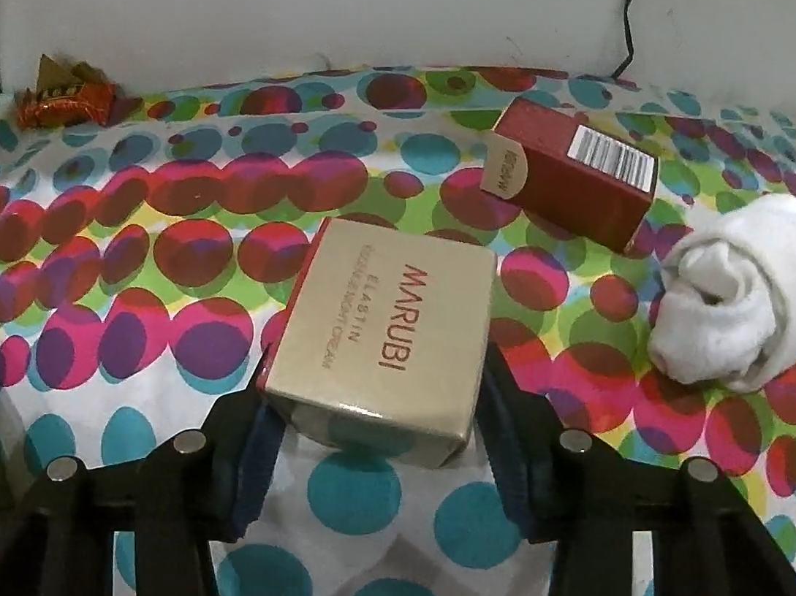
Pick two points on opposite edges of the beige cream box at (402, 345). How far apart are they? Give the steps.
True size ~ 4.0 cm
Edges: (285, 319), (481, 363)
Size in pixels = sqrt((481 - 285)**2 + (363 - 319)**2) = 201 px
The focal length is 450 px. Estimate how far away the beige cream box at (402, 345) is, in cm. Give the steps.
Distance from the camera = focal length * true size / size in pixels = 450 * 4.0 / 201 = 9.0 cm
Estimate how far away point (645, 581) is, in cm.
8.4
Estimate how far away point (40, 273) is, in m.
0.147
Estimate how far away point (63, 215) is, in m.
0.165
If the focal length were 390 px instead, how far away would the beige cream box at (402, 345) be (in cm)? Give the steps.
Distance from the camera = focal length * true size / size in pixels = 390 * 4.0 / 201 = 7.8 cm
